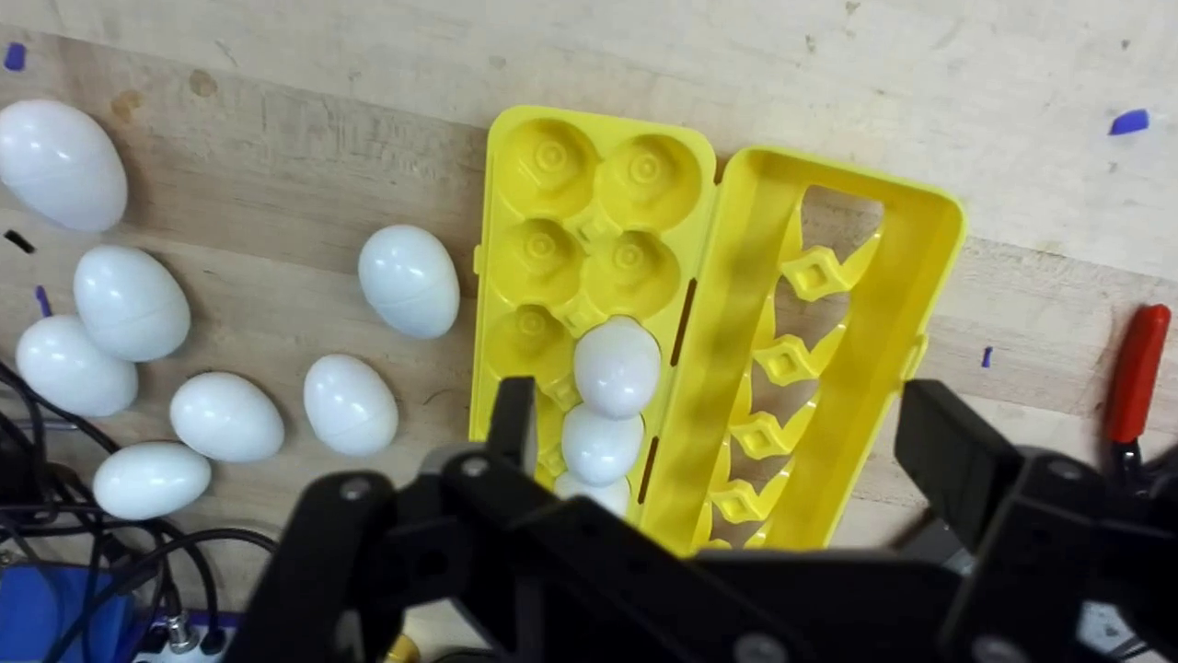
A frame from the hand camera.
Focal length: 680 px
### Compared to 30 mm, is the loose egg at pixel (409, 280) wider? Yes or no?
yes

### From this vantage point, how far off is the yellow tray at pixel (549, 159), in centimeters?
~32.1 cm

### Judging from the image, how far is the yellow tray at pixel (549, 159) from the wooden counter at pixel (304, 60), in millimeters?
~120 mm

